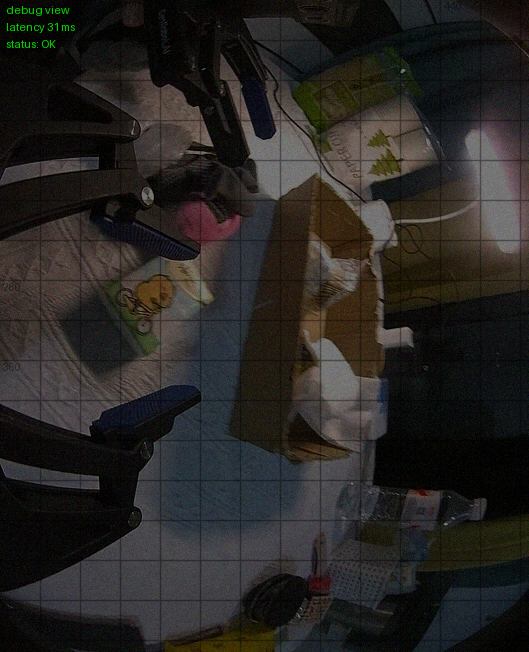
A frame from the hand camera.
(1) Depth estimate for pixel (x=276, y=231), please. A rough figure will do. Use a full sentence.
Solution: Pixel (x=276, y=231) sits 24 centimetres from the camera.
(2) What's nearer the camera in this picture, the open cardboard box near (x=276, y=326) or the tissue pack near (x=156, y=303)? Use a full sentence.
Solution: Between the tissue pack near (x=156, y=303) and the open cardboard box near (x=276, y=326), the nearer to the camera turns out to be the tissue pack.
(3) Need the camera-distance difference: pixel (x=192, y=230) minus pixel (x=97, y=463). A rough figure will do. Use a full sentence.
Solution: The range offset of pixel (x=192, y=230) beyond pixel (x=97, y=463) is 11 centimetres.
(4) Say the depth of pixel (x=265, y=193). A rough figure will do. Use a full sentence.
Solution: The distance from the camera to pixel (x=265, y=193) comes out to 26 centimetres.
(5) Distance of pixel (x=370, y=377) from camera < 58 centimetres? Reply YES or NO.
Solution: YES.
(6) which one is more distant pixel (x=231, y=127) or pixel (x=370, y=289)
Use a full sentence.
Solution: Comparing pixel (x=370, y=289) and pixel (x=231, y=127), the more distant object is pixel (x=370, y=289).
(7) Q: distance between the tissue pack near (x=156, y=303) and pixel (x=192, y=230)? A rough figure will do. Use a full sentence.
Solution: The vector from the tissue pack near (x=156, y=303) to pixel (x=192, y=230) has a length of 6 centimetres.
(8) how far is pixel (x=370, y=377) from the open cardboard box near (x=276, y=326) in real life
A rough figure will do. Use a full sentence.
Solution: The straight-line distance between the open cardboard box near (x=276, y=326) and pixel (x=370, y=377) is 13 centimetres.
